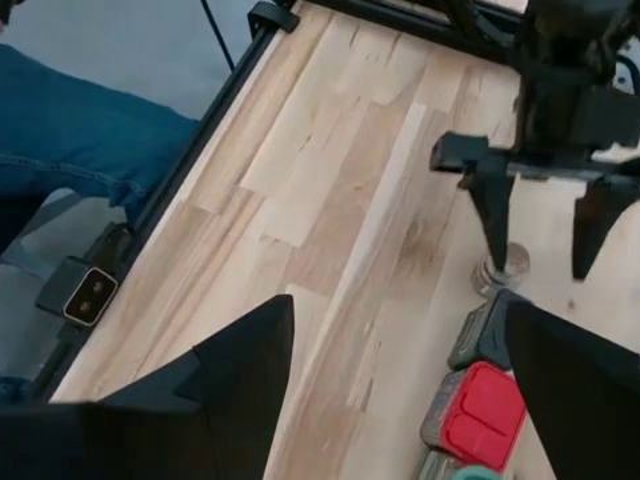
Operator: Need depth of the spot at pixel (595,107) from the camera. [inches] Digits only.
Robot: 10
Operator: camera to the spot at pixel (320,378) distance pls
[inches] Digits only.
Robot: 15
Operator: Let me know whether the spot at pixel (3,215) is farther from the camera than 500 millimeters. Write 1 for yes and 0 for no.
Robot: 1
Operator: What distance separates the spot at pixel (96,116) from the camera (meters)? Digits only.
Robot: 0.62
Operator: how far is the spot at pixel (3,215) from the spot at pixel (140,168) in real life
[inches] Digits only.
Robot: 10
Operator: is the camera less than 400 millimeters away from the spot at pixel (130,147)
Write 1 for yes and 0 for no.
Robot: 0
